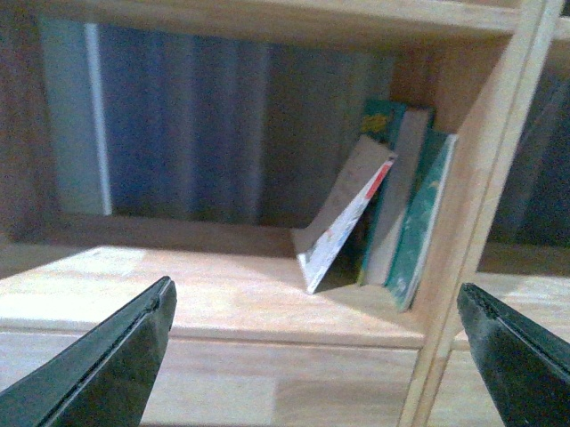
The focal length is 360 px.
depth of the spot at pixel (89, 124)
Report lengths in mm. about 677 mm
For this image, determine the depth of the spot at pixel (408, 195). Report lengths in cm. about 45.4 cm
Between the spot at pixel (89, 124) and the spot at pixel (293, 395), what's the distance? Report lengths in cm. about 60.6 cm
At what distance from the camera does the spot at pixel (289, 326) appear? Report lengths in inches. about 15.9 in
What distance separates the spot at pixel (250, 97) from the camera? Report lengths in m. about 0.681 m
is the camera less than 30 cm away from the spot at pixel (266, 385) no
